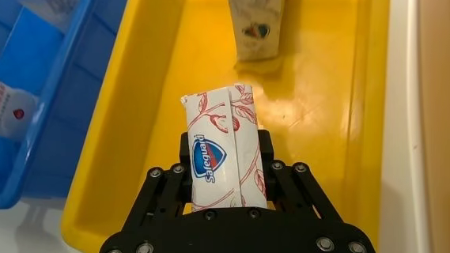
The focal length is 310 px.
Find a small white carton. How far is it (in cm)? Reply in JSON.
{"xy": [220, 136], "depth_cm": 15.4}
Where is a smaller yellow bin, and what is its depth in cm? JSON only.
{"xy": [138, 73], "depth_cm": 24.4}
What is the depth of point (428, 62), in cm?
21.8
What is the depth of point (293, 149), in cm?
23.5
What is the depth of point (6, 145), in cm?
31.9
